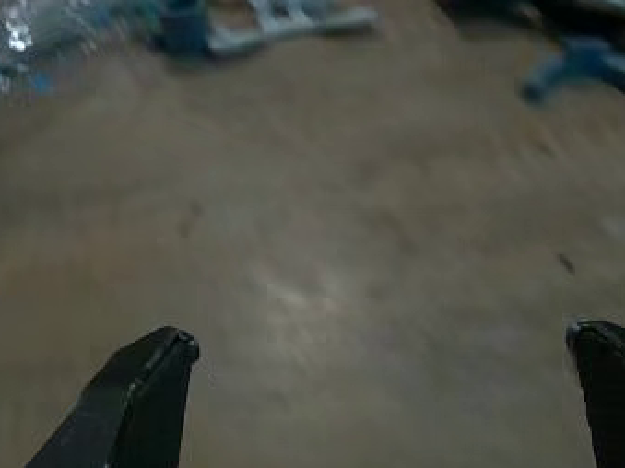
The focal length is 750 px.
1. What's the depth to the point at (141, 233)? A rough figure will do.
about 33 centimeters
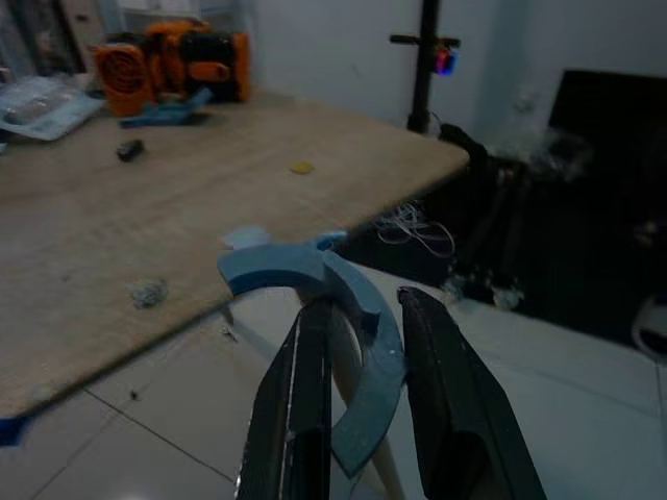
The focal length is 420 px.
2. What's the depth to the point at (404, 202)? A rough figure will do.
about 35 centimeters
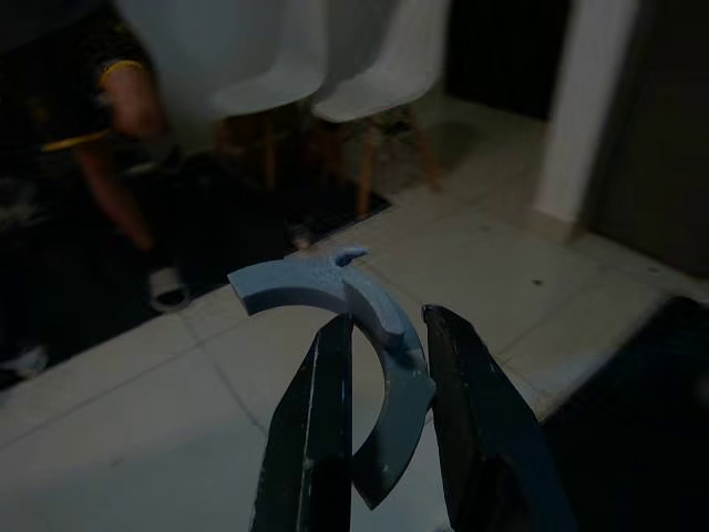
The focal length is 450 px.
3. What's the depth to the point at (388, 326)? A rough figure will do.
about 9 centimeters
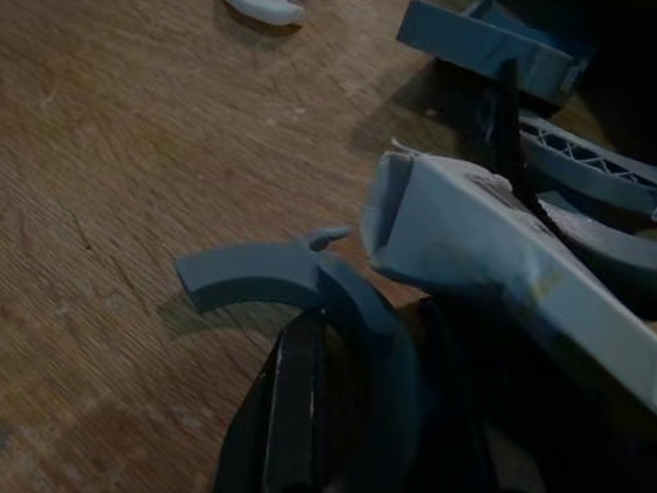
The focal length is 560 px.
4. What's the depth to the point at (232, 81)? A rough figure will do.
about 14 centimeters
